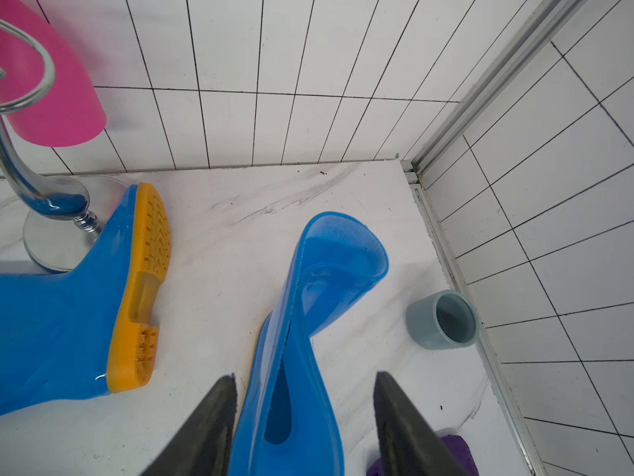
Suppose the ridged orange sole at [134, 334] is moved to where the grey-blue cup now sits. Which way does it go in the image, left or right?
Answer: right
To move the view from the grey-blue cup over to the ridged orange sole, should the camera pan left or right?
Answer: left
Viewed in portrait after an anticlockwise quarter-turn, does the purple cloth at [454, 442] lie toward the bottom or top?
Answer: top
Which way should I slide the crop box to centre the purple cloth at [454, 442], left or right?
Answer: right
